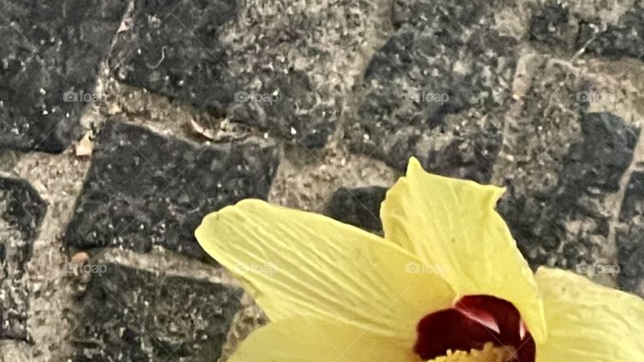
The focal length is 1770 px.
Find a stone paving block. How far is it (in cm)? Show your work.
Location: (249, 36)
Opposite edges: (135, 12), (354, 56)
Span in the image = √((354 − 135)² + (56 − 12)²) = 223 px
Real span ≈ 5.9 cm
Distance from the camera = focal length × real span / span in the image = 1770 × 5.9 / 223 = 46.8 cm
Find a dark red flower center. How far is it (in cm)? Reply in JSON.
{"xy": [487, 355], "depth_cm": 41.2}
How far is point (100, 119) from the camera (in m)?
0.472
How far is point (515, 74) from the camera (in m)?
0.467
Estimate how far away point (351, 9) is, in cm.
47.2
